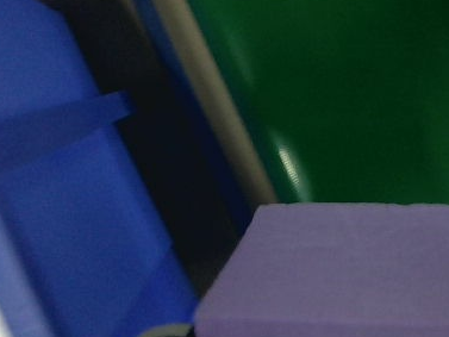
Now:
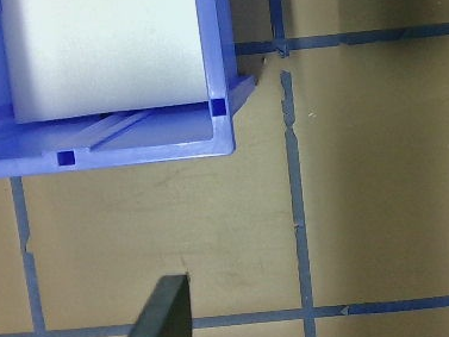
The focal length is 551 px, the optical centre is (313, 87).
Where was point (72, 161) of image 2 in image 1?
out of view
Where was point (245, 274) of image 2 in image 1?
out of view
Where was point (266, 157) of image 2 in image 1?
out of view
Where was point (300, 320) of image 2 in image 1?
out of view
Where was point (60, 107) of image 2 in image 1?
out of view
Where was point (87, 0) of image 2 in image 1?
out of view
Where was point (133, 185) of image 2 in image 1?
out of view
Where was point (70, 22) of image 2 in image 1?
out of view
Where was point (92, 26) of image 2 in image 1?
out of view
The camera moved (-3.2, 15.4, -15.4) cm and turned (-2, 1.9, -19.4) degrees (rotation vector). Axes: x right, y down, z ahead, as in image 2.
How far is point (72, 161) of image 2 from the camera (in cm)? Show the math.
Match in image 1: out of view, so can't triangulate
Estimated depth ≈ 33.1 cm
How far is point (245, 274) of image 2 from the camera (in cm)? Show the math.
Match in image 1: out of view, so can't triangulate
Estimated depth ≈ 48.7 cm
